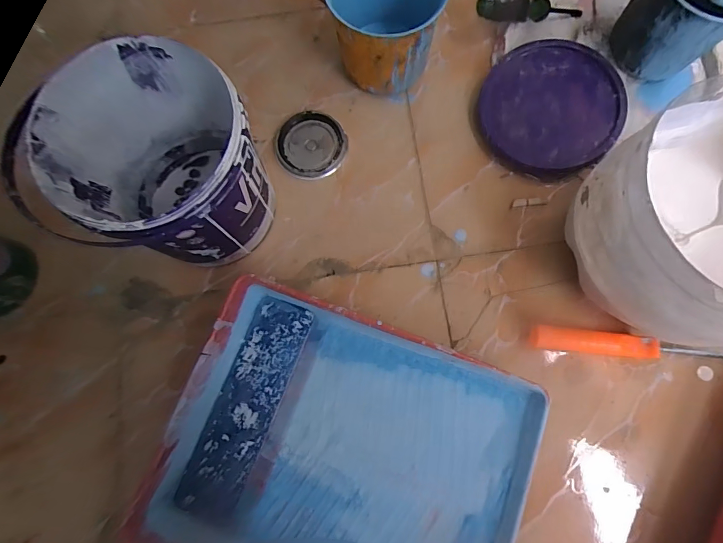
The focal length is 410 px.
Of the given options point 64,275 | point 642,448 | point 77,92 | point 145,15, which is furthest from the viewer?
point 145,15

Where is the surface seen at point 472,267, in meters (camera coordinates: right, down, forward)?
(0.142, -0.005, 0.520)

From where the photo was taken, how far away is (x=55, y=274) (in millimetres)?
563

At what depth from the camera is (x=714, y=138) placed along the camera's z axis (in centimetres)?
43.8

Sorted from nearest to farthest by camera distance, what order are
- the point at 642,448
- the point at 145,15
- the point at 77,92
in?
1. the point at 77,92
2. the point at 642,448
3. the point at 145,15

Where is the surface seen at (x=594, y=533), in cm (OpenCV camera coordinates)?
(25.7, 28.9, 44.0)

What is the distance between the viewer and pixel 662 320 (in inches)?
15.30

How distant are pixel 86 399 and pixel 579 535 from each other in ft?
2.011

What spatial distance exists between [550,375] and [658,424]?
0.441 feet

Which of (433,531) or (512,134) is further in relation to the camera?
(512,134)

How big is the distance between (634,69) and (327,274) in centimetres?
49.9

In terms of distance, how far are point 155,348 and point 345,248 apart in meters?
0.262

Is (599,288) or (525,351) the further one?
(525,351)

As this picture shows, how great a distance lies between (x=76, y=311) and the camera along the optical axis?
0.552 m

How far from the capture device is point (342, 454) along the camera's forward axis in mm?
450

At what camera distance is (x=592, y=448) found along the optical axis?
0.466 m

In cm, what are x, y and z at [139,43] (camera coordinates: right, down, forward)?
(-20.6, -21.2, 39.2)

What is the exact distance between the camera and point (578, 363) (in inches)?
19.01

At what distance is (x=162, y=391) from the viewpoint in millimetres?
504

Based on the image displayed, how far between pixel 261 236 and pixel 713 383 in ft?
1.890

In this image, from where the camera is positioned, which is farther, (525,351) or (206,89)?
(525,351)

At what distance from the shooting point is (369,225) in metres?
0.536

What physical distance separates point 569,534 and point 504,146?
0.465m
